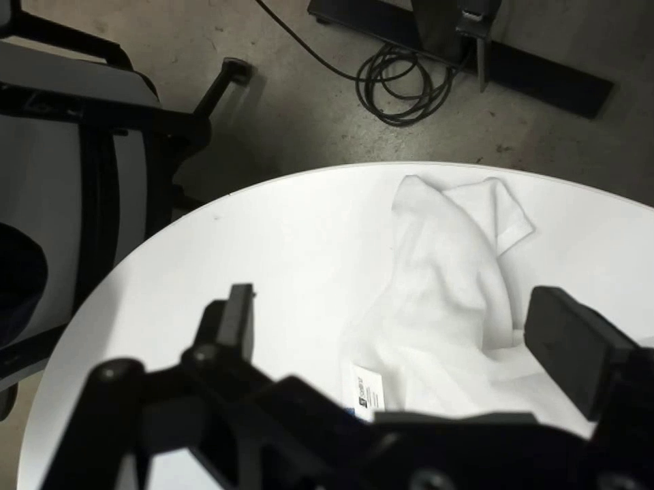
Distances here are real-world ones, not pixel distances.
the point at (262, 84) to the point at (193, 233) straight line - 92.9 cm
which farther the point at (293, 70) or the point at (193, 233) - The point at (293, 70)
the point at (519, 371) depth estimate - 36.5 cm
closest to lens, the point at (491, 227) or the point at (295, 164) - The point at (491, 227)
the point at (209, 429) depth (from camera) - 11.4 cm
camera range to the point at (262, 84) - 131.5 cm
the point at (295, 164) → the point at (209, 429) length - 123.1 cm
